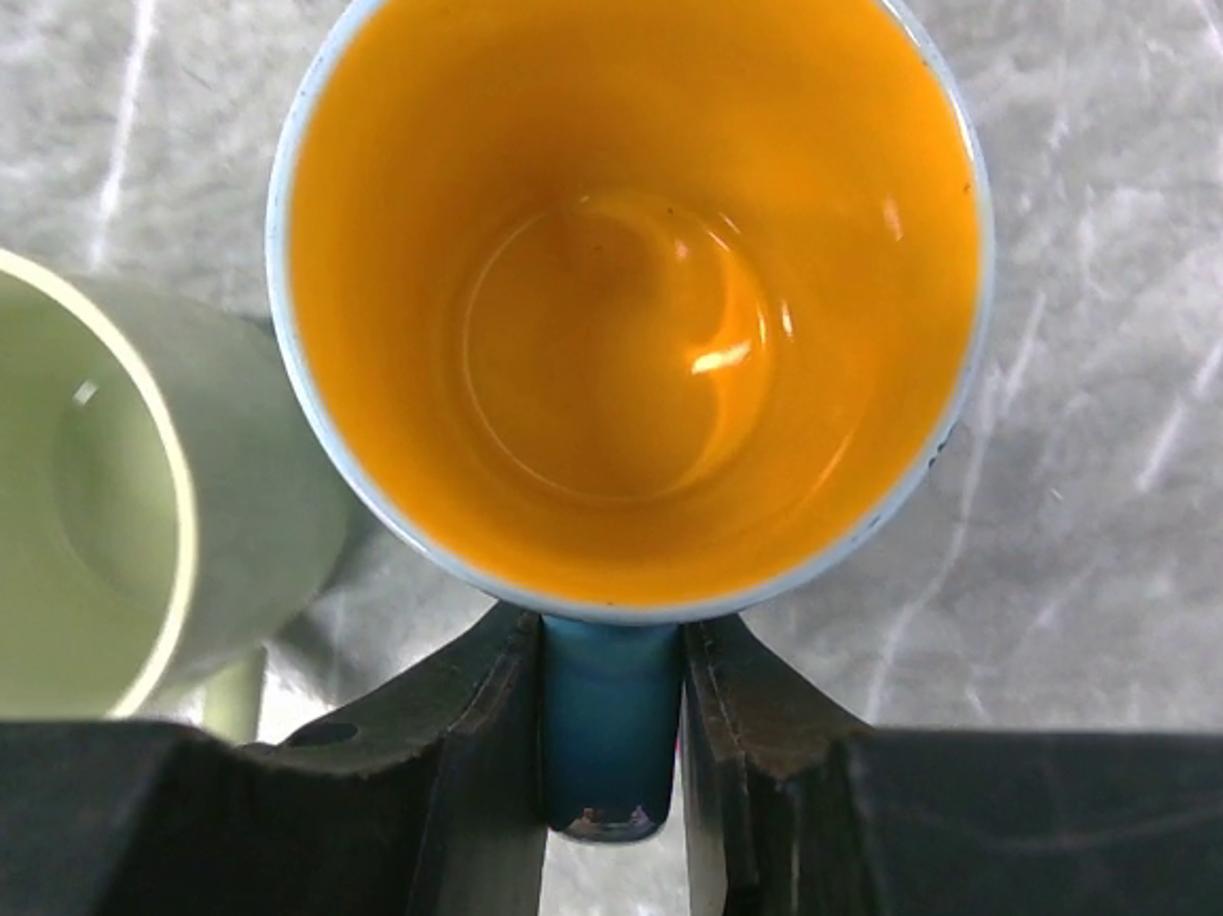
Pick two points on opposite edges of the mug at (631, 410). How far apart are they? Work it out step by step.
Real size ≈ 7.4 cm
Opposite edges: (305, 410), (957, 410)
Apparent size = 957 − 305 = 652 px
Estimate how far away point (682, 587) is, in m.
0.10
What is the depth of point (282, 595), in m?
0.17
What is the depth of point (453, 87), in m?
0.11
